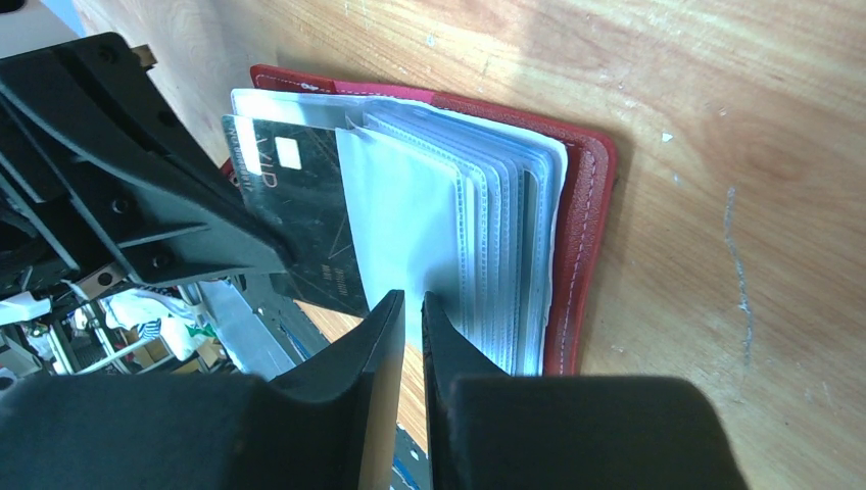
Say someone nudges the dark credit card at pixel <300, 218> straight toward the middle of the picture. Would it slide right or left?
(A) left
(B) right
B
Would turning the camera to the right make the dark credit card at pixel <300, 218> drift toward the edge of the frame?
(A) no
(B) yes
B
